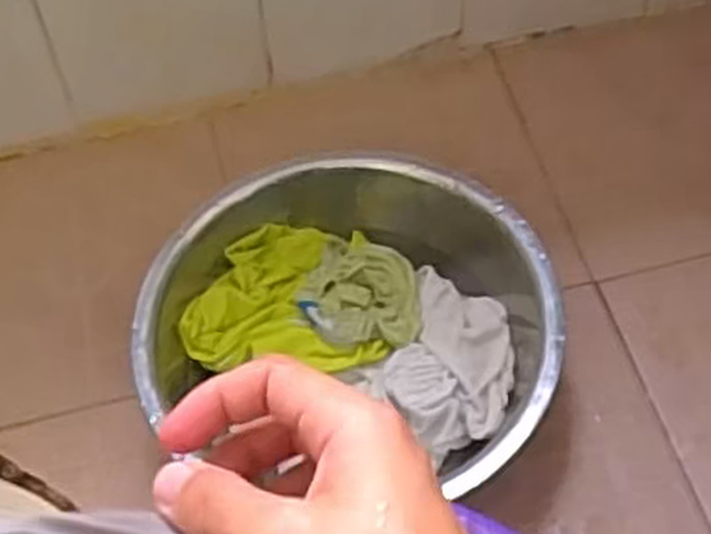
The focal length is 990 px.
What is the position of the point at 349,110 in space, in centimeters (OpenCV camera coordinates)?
(-0.7, -15.9, 100.7)

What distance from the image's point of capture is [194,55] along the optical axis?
3.172 feet

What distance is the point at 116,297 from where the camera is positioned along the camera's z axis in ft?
3.020

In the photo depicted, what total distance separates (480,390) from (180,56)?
0.450 m

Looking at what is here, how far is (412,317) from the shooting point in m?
0.798

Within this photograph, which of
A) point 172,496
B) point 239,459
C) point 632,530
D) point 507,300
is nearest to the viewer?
point 172,496

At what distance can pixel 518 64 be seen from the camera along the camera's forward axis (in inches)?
40.72

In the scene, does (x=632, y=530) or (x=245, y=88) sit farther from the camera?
(x=245, y=88)

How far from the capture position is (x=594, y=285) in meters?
0.891

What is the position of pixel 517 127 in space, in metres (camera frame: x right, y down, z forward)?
(0.160, -0.138, 0.988)

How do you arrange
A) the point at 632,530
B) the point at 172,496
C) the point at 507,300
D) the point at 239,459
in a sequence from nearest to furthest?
the point at 172,496
the point at 239,459
the point at 632,530
the point at 507,300

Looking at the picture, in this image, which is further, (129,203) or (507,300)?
(129,203)

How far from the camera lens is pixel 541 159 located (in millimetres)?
967

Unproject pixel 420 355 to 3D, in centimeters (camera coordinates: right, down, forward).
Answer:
(5.1, 6.9, 77.4)

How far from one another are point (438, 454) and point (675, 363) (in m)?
0.236

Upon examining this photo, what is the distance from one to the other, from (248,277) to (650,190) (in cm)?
38.4

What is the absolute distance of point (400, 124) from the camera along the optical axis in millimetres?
999

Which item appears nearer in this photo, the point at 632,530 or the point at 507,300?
the point at 632,530

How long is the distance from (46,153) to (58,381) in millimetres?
261

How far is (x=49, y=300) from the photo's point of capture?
0.917 meters

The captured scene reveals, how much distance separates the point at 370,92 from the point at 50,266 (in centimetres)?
36.3

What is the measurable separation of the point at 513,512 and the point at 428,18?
1.621 feet

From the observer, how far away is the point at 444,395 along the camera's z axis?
0.744 metres
